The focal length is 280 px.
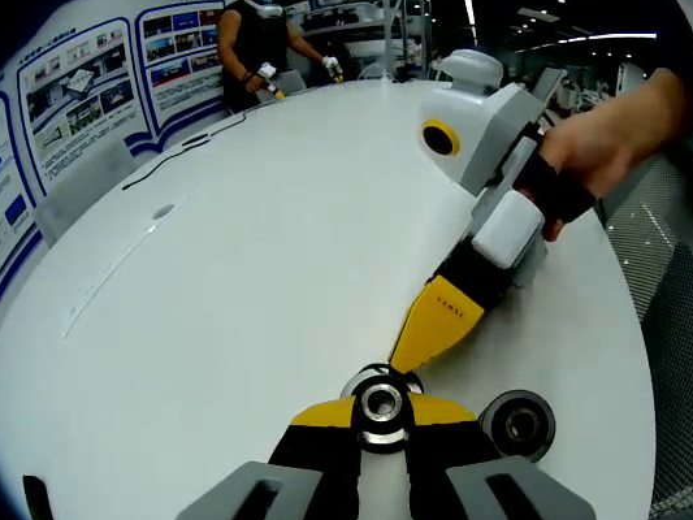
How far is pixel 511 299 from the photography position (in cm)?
17.0

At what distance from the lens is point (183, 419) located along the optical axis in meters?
0.135

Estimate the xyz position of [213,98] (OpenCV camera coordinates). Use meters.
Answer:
(-1.237, -1.461, 1.973)

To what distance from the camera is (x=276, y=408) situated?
139 mm

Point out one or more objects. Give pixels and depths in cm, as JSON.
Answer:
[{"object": "wheel", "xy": [382, 403], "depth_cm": 11.7}]

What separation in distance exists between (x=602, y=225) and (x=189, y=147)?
3.246 ft

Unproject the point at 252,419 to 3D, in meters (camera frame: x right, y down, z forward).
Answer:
(-0.057, 0.091, 0.135)

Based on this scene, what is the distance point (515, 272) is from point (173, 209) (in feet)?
1.455

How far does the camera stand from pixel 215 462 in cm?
11.4

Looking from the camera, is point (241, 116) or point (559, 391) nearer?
point (559, 391)

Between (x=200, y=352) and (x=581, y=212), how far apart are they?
0.289 metres

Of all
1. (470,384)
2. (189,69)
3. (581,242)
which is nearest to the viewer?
(470,384)

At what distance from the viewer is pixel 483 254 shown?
0.106 m

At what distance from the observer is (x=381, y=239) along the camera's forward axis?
23.8 centimetres

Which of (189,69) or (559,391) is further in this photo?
(189,69)

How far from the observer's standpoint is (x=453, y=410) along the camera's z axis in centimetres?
8.4

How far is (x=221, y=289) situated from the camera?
219 millimetres

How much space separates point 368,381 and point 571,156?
167 mm
